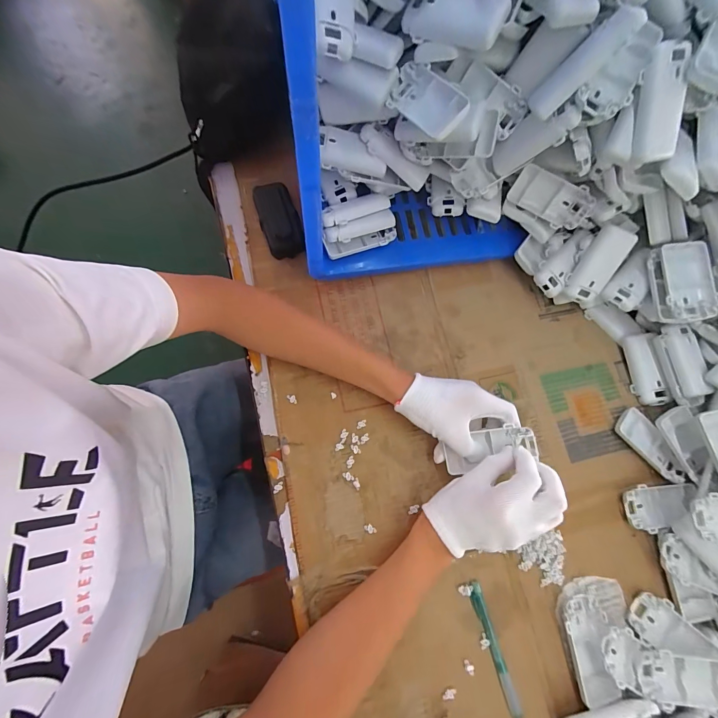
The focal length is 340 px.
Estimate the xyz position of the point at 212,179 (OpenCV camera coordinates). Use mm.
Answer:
(-213, -260, 489)

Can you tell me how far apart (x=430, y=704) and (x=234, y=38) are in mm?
832

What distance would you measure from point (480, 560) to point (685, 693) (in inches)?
8.64

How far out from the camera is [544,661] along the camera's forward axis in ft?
1.179

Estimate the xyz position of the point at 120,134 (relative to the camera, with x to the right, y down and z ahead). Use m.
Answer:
(-0.972, -0.914, 1.372)

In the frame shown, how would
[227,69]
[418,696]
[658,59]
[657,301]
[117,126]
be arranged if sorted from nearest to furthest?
1. [658,59]
2. [418,696]
3. [657,301]
4. [227,69]
5. [117,126]

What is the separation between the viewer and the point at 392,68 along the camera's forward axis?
0.330m

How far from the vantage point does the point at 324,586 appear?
0.369m

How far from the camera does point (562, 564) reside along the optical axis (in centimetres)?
38.3

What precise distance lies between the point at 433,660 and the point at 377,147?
0.569m

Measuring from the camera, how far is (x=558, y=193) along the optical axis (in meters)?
0.408

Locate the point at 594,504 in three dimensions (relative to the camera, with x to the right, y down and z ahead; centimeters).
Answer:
(28.4, 17.4, 40.5)

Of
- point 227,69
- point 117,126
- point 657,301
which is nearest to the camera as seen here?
point 657,301

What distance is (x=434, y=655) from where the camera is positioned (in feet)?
1.158

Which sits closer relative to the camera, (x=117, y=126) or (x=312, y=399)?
(x=312, y=399)

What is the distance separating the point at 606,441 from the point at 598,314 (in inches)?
6.79

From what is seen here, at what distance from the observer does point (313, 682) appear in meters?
0.302

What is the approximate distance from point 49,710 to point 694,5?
75.6cm

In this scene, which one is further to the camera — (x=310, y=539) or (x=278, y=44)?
(x=278, y=44)

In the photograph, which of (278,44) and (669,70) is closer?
(669,70)

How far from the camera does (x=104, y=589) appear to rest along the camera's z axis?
26.3cm

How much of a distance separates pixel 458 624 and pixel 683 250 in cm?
50.5

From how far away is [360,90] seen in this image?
0.358 m
